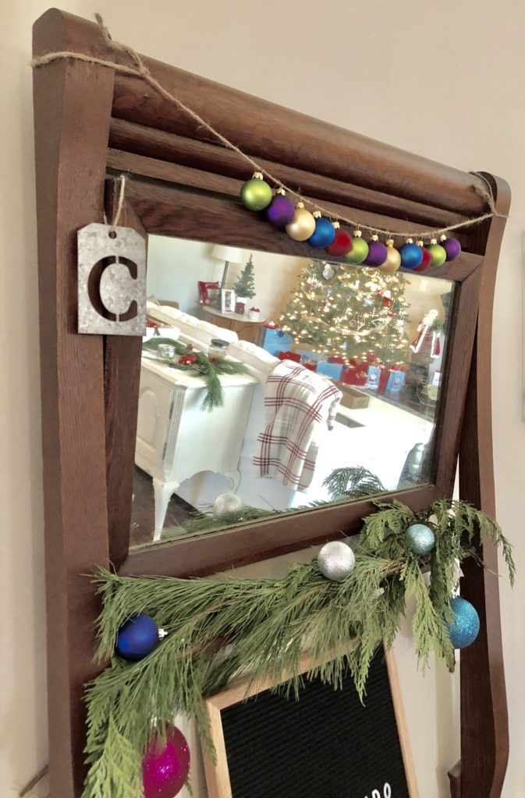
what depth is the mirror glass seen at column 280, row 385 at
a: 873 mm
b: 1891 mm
a: 873 mm
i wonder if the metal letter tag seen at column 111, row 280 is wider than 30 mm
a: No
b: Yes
b: Yes
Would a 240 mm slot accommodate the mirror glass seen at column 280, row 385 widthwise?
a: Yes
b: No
b: No
